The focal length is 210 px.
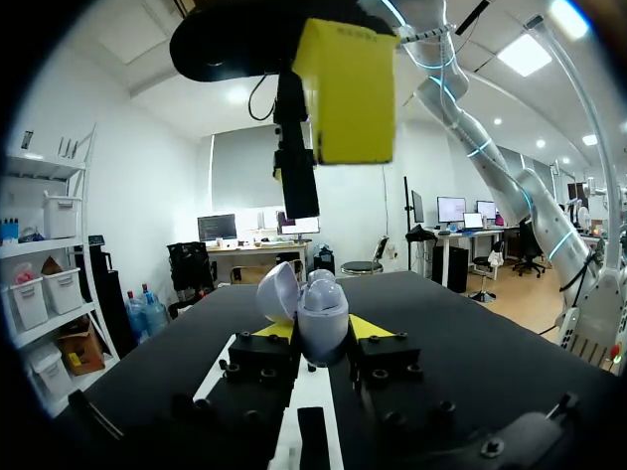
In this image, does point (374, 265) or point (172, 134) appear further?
point (172, 134)

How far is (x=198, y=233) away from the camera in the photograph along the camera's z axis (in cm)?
262.6

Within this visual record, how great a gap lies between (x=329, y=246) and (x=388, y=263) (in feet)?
2.944

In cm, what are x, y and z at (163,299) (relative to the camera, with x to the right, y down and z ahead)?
(-180.7, 76.0, 194.8)

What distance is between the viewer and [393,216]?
285.8 centimetres

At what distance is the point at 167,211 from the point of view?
2.184 metres

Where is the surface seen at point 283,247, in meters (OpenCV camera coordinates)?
(-0.326, 0.141, 2.273)

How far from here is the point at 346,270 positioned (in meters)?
1.664

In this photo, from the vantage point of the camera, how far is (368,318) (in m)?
0.372

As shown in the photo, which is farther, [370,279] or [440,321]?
[370,279]

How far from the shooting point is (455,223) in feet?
7.787

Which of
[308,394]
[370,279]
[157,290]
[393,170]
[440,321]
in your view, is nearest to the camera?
[308,394]

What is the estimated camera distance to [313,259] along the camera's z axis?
2.726 metres

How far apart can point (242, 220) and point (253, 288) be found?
2.390 m

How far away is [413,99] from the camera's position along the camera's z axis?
1.998 metres

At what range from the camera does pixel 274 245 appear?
2.351 metres

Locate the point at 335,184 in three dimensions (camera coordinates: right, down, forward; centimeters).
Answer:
(30.0, -70.5, 284.5)

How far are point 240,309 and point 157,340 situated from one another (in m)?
0.221

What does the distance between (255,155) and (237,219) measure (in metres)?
0.958

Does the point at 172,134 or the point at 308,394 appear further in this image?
the point at 172,134

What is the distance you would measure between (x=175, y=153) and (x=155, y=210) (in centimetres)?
88.5

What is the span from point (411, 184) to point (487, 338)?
288.5cm

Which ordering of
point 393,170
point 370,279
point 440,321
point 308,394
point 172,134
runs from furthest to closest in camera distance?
point 393,170 > point 172,134 > point 370,279 > point 440,321 > point 308,394
